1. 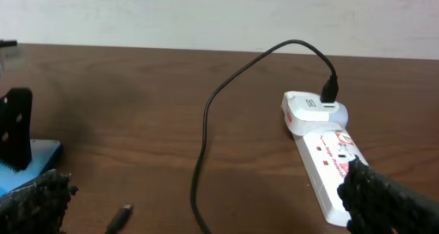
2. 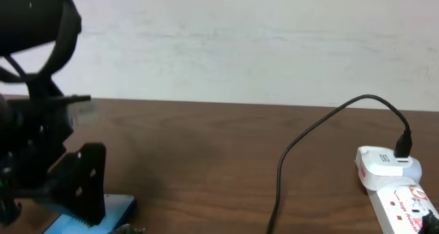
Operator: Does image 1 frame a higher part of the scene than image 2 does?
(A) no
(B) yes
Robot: A
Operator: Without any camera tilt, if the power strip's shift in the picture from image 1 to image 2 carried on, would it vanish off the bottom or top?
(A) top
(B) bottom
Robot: B
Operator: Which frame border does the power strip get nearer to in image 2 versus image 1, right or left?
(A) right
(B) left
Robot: A
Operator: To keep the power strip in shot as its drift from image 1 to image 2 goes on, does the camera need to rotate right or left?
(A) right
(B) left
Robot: A
